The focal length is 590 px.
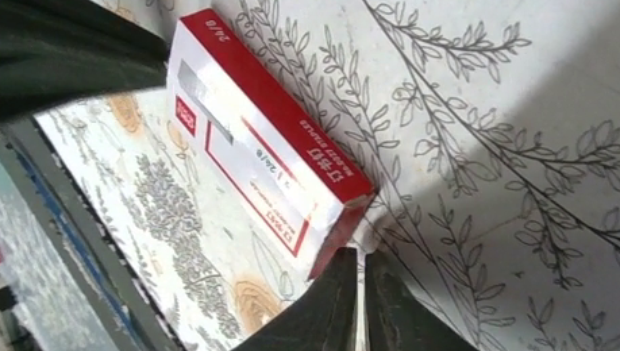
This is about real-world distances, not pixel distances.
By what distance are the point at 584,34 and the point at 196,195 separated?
16.1 cm

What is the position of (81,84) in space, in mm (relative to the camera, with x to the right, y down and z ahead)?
(-67, -27, 179)

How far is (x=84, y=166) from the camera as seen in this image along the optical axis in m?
0.315

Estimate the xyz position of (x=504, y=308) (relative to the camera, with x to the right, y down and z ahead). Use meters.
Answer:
(0.042, 0.029, 0.122)

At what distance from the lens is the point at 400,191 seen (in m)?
0.133

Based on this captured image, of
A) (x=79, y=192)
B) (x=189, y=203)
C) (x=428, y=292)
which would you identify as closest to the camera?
(x=428, y=292)

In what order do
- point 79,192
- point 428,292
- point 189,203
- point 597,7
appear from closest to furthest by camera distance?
point 597,7 → point 428,292 → point 189,203 → point 79,192

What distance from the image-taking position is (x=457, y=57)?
0.106m

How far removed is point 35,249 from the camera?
0.511 meters

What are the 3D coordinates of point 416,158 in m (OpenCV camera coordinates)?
(0.023, -0.004, 0.124)

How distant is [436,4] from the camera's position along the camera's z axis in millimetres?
105

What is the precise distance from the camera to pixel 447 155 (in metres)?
0.117

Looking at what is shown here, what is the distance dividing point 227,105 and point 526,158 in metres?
0.080

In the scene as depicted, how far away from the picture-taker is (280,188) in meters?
0.150

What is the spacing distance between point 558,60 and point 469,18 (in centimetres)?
1.8

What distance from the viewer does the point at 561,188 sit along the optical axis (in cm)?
10.0

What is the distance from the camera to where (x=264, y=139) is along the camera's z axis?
14.7 cm

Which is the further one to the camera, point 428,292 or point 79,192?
point 79,192

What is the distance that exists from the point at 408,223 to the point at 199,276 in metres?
0.140

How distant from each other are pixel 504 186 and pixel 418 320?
0.109ft

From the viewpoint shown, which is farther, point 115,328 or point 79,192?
point 115,328

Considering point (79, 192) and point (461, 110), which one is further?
point (79, 192)

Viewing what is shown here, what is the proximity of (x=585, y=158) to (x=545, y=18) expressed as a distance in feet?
0.079
